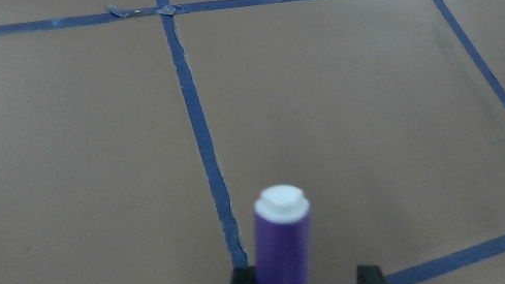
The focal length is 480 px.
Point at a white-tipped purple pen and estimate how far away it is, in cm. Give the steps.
Position in the image: (281, 208)
Edges: (256, 276), (307, 276)
Size in the image = 307 − 256 = 51 px
Physical size ≈ 1.5 cm
Distance = focal length × physical size ÷ size in the image = 480 × 1.5 ÷ 51 = 14.1 cm
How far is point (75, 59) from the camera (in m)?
0.331
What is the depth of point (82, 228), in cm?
27.1
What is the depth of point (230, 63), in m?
0.353
